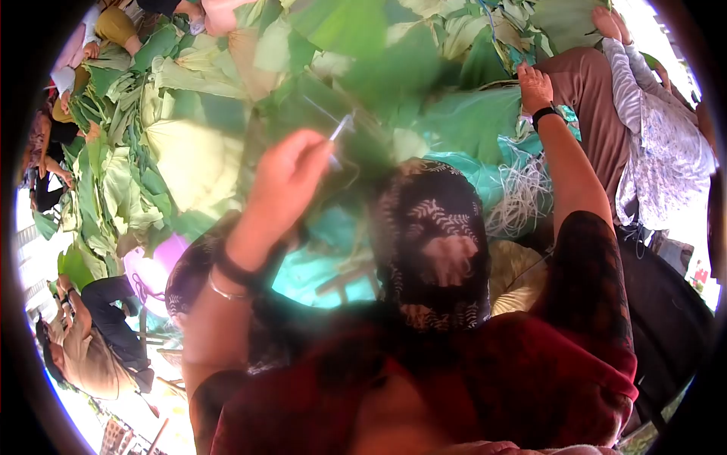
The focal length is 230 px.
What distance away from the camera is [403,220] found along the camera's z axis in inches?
8.49

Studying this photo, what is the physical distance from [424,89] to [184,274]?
27.21 inches

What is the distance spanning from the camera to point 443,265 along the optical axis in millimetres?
221

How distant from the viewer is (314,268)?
75.7cm

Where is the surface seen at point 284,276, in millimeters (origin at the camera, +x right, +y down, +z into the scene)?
(-312, 178, 773)

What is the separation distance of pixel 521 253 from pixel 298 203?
0.648 metres

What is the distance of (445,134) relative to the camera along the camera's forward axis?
25.92 inches

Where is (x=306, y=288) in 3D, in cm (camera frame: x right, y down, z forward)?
(-23.2, 21.9, 78.0)

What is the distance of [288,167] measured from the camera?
21.8 cm

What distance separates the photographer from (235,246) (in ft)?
0.666

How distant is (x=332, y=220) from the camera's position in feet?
2.234

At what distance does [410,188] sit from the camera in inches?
8.47

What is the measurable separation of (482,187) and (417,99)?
34.2cm

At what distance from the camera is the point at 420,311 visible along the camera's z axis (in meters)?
0.264

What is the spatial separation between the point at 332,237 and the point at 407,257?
1.654ft

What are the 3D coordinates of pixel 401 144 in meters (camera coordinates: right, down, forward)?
(0.084, -0.239, 0.646)
